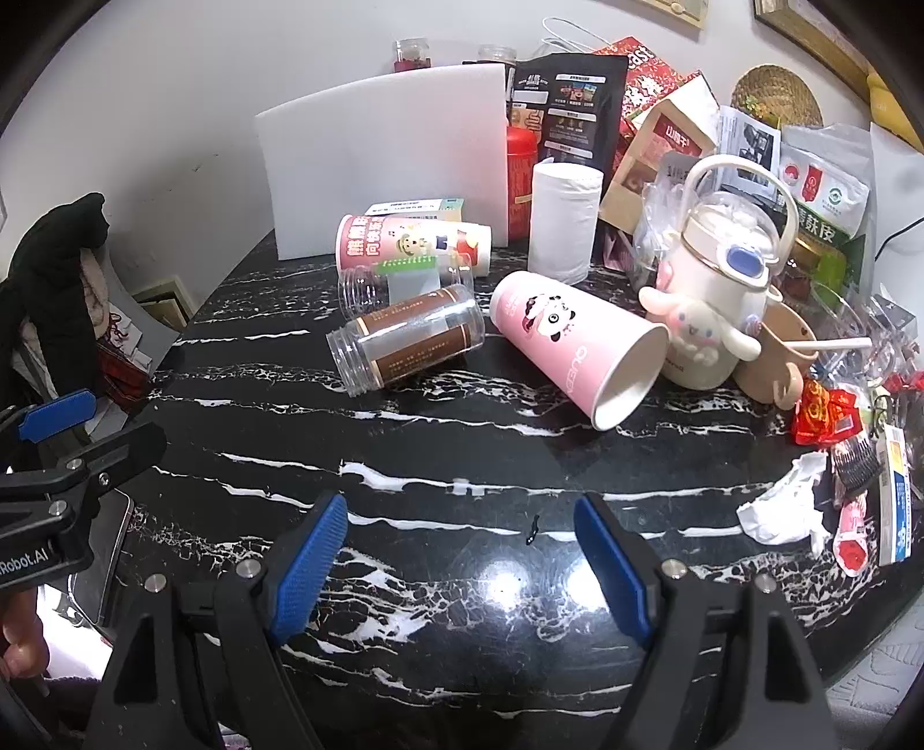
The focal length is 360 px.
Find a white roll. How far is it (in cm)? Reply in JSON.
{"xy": [566, 191], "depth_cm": 29.1}
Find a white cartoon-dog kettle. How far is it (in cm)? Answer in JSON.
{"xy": [714, 292], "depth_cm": 19.5}
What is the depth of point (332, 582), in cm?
19.8
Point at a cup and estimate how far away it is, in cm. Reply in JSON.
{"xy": [601, 352], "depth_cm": 20.9}
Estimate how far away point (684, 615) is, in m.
0.055
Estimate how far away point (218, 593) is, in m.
0.060
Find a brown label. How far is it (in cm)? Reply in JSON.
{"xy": [415, 357], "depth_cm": 26.9}
